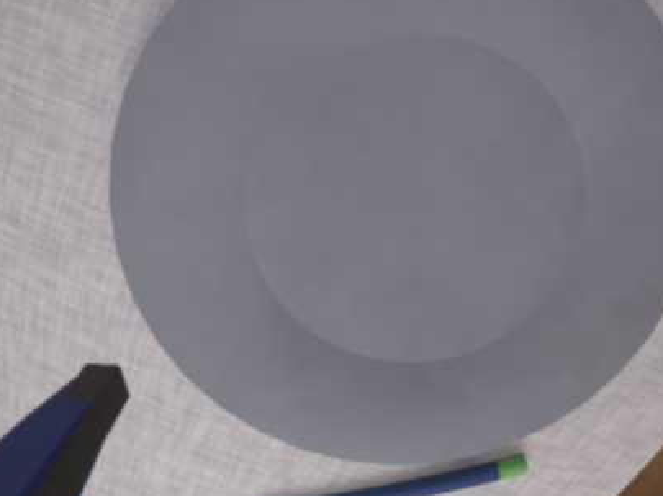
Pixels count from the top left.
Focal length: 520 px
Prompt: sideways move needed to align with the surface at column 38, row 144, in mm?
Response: left 123 millimetres

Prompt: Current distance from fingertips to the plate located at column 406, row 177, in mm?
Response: approx. 91 millimetres

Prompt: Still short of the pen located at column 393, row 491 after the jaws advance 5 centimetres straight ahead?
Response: yes

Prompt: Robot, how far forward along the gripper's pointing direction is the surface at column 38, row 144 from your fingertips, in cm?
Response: approx. 9.0 centimetres

